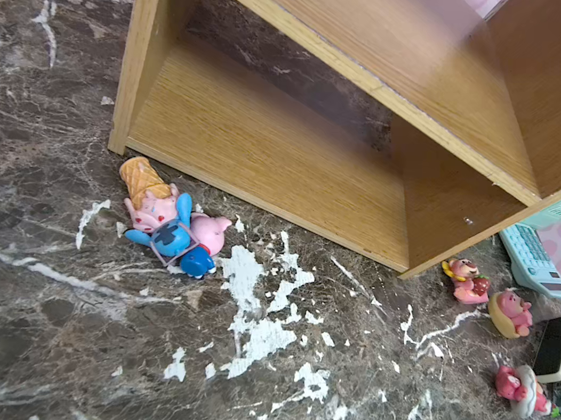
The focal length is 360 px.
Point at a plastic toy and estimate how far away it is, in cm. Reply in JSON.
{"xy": [510, 311], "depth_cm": 48.3}
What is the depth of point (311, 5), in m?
0.211
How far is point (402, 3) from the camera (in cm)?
29.8
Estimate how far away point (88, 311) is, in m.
0.237
